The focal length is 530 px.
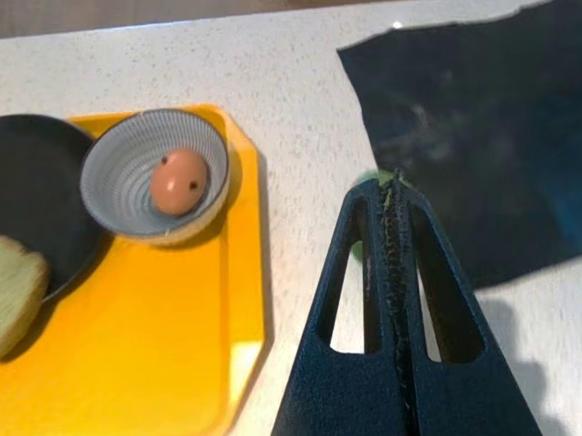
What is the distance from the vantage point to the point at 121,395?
403 mm

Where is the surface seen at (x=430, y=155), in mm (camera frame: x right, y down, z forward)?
(122, -55, 455)

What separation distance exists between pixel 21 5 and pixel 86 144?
1635mm

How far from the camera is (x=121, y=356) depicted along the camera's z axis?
41.6cm

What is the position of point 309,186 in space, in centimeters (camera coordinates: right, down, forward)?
(1.7, -2.7, 45.7)

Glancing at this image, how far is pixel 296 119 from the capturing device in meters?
0.488

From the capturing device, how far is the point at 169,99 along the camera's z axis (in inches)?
20.29

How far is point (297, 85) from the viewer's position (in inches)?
19.86

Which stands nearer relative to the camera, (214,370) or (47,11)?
(214,370)

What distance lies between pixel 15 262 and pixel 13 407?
110mm

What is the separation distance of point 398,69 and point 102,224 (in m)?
0.297

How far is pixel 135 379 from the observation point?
406 mm

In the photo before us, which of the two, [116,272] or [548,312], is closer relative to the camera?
[548,312]

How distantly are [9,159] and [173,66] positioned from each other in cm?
17.1

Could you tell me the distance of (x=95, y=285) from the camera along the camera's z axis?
44.3 cm

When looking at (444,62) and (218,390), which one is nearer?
(218,390)

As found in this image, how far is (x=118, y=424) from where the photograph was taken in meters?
0.394

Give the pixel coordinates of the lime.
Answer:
[359,250]
